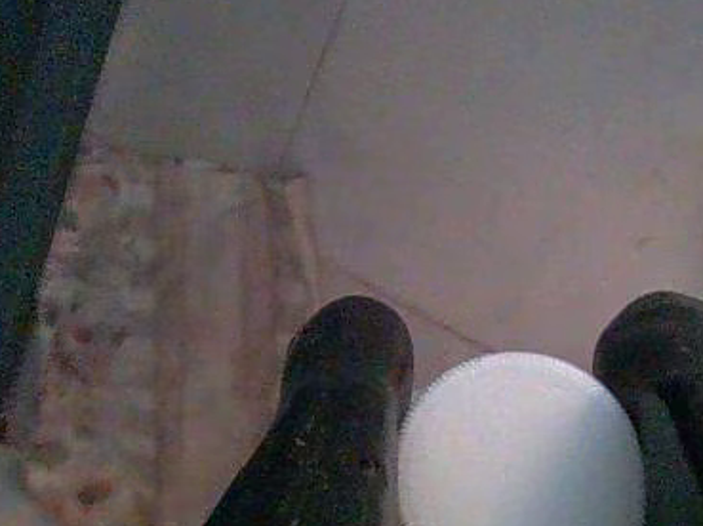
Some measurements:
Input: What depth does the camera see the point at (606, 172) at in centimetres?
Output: 57.5
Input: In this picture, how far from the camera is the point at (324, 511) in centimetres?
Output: 6.4
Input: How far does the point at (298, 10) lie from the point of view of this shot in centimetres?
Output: 62.8
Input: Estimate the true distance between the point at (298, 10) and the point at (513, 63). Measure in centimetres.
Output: 17.4
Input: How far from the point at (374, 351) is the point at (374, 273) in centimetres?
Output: 54.3
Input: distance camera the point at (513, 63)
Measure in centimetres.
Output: 59.0
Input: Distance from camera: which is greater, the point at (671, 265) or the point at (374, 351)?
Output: point at (671, 265)
